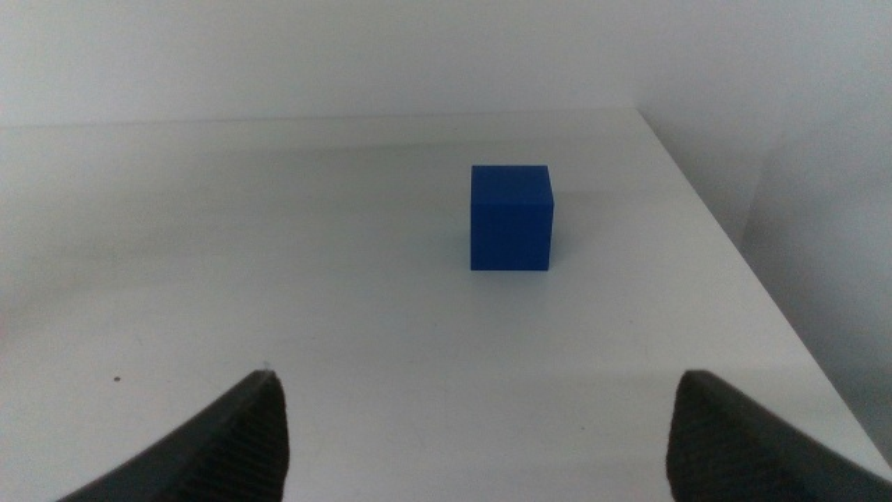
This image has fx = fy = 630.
**Relative to my gripper, is the blue cube at (510, 216) on the left or the right?**
right

**How far does the blue cube at (510, 216) lie from the point of view of this shot? (Unit: inches) Spell it out.**
fifteen inches

